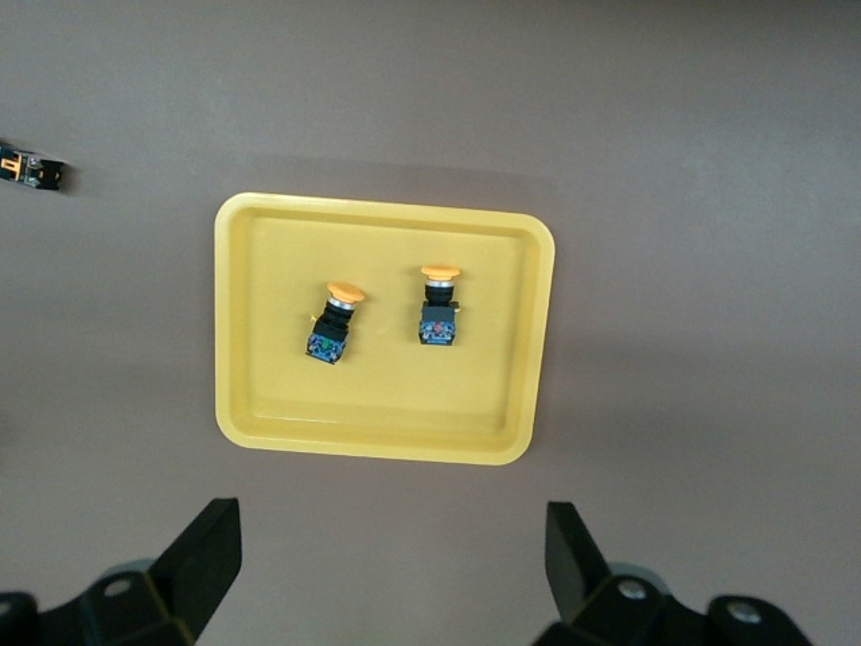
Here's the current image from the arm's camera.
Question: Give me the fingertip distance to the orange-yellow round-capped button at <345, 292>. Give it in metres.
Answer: My estimate: 0.398 m.

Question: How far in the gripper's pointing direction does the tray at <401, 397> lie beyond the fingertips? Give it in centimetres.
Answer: It's 41.0 cm.

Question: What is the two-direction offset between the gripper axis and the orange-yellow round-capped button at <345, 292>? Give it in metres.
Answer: The gripper should go 0.078 m left and 0.049 m up.

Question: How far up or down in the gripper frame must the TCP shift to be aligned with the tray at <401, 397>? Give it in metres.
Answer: The gripper's vertical error to the tray at <401, 397>, expressed in its own frame, is 0.068 m down.

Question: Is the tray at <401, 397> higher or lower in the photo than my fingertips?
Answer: The tray at <401, 397> is higher in the photo.

